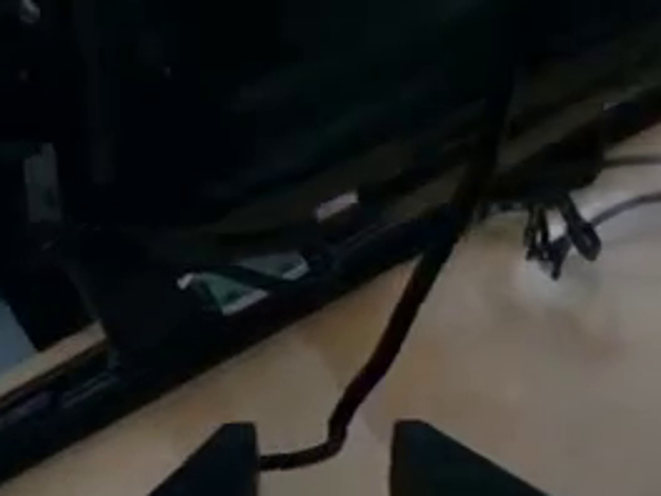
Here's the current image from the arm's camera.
> Measure how far pixel 632,264 and pixel 654,111 are from each other. In millimetres, please. Roughly is fine. Reply in plain English.
approx 151 mm
> please estimate depth for pixel 101,369
In millimetres, please. Roughly is fine. Reply in plain English.
412 mm or so.
> What's the camera's distance to pixel 632,264, in millimetres? Roughly is fine. Reply in plain English.
About 324 mm.
> depth from camera for pixel 344,344
In millimetres, please. Roughly is fine. Reply in plain English.
Around 365 mm.
> How much further from the camera does pixel 654,111 appear to be than pixel 489,492, in millimetres? Roughly is fine. Reply in plain English.
Roughly 362 mm farther from the camera.
